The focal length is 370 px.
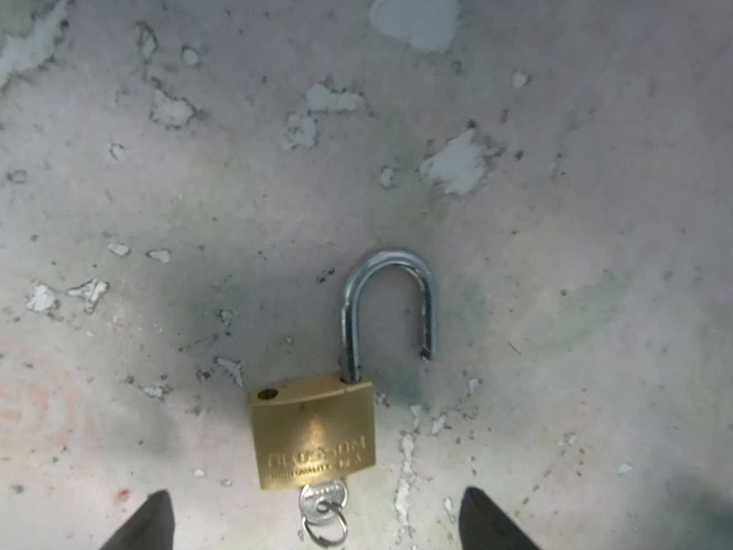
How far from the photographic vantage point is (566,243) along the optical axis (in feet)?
0.397

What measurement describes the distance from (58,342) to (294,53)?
9.0 centimetres

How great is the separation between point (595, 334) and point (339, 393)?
88mm

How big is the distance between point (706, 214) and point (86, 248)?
0.590 feet

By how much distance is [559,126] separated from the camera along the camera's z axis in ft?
0.365

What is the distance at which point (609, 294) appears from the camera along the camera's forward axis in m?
0.130

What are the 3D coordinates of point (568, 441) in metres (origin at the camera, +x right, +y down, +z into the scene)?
(0.070, 0.056, 0.141)

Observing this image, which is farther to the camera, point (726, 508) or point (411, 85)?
point (726, 508)

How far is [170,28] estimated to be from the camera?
0.079 metres

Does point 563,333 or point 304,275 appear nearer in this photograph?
point 304,275

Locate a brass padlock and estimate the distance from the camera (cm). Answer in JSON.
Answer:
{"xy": [313, 434], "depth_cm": 10.0}

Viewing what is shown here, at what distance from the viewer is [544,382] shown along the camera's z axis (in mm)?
132

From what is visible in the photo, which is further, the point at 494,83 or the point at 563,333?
the point at 563,333

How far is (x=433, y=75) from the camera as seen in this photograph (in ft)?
0.322

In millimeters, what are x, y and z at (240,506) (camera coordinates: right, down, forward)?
(-40, 69, 111)

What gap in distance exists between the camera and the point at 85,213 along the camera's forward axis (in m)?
0.081

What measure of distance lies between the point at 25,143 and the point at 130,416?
6.9cm

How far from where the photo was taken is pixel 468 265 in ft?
0.372
